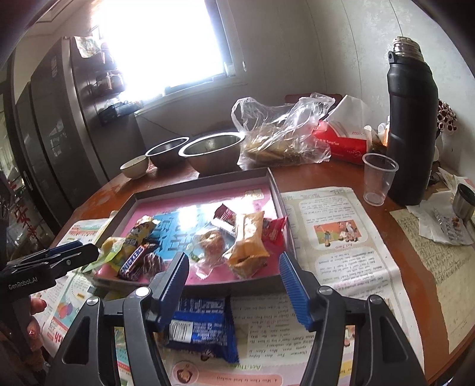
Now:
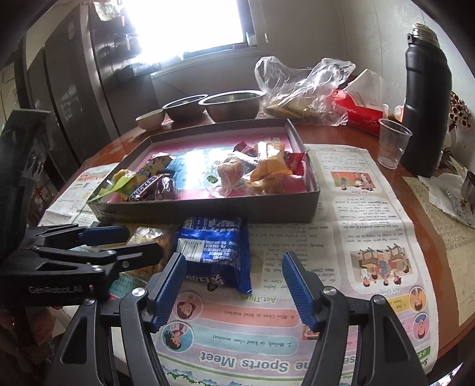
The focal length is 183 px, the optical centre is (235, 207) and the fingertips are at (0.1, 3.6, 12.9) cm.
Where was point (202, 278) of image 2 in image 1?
[195, 352]
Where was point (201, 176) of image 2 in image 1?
[185, 246]
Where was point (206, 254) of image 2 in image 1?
[195, 336]
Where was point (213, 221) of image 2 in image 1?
[198, 302]
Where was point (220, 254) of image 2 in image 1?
[208, 335]
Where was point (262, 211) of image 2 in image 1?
[244, 289]
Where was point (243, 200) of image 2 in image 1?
[224, 285]
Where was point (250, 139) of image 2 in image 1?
[232, 194]
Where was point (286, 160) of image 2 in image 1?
[265, 231]
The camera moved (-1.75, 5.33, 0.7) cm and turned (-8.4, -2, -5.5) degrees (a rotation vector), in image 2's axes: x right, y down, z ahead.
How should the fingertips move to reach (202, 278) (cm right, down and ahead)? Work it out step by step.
Match in image 1: (195, 352)
Lens distortion: too large to triangulate
Depth by eye ≈ 14.1 cm
Right of the camera ≈ -2.7 cm
Down from the camera ≈ 5.9 cm
Offset = (right, down, depth) - fingertips = (-2.7, 5.9, 14.1) - (0.1, 3.6, 12.9) = (-2.8, 2.3, 1.2) cm
If I closed now, would that point be between the fingertips? no
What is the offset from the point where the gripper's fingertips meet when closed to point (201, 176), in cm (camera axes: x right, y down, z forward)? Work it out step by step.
Match in image 1: (185, 246)
Lens distortion: small
Without the rotation = (185, 246) rotated by (8.4, 2, 5.5) degrees = (191, 214)
Parallax in y = 214 - 176 = 38 px
Pixels from centre = 214 - 207 = 7 px
Depth = (focal length × move down - pixels from centre × move ahead) / parallax = (183 × 5.33 - 7 × 0.7) / 38 = (975.39 - 4.9) / 38 = 970.49 / 38 = 25.5 cm
Right of the camera ≈ -4.9 cm
Down from the camera ≈ -4.5 cm
Offset = (right, down, depth) - fingertips = (-4.9, -4.5, 25.5) - (0.1, 3.6, 12.9) = (-5.0, -8.1, 12.6) cm
If I closed now, would that point be between the fingertips? no
